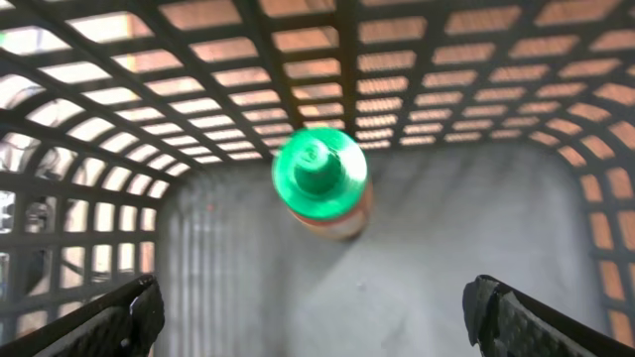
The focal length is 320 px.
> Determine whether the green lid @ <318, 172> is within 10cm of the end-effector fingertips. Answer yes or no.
Yes.
